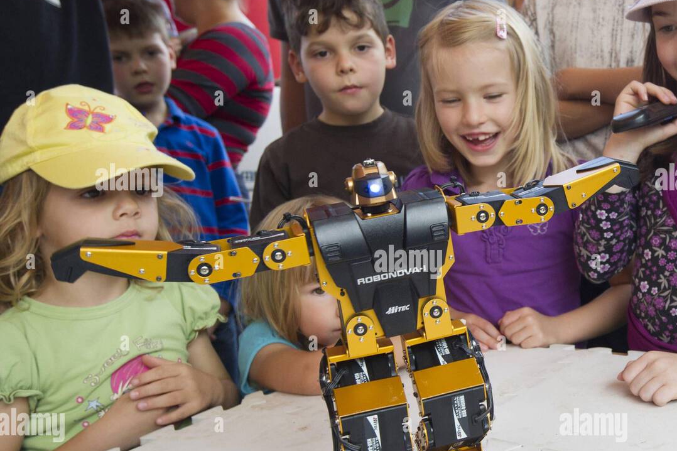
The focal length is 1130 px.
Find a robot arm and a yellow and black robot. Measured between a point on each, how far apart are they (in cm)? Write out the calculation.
Robot arm: pixel (186, 257), depth ≈ 87.9 cm
Yellow and black robot: pixel (378, 308), depth ≈ 90.8 cm
Offset in the image plane ≈ 15.4 cm
Depth offset = 90.8 - 87.9 = 2.9 cm
Distance = √(offset in the image plane² + depth offset²) = √(15.4² + 2.9²) = 15.7 cm
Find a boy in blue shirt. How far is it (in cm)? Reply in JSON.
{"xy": [176, 135], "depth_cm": 169.2}
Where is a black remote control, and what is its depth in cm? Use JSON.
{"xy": [653, 114], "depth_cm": 117.8}
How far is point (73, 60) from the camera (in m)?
1.50
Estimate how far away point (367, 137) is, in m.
1.57
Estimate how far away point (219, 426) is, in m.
1.12
